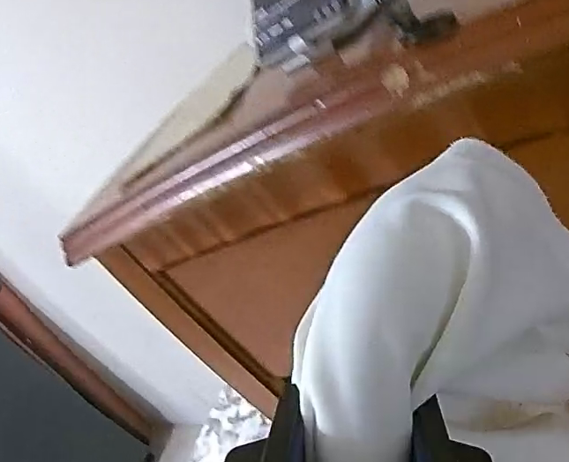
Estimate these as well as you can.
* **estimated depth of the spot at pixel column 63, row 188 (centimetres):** 112
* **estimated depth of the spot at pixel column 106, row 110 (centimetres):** 91
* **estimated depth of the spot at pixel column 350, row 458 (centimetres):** 10
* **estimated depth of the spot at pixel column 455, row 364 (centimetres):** 11
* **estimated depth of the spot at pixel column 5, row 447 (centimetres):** 139
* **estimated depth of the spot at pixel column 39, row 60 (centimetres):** 88
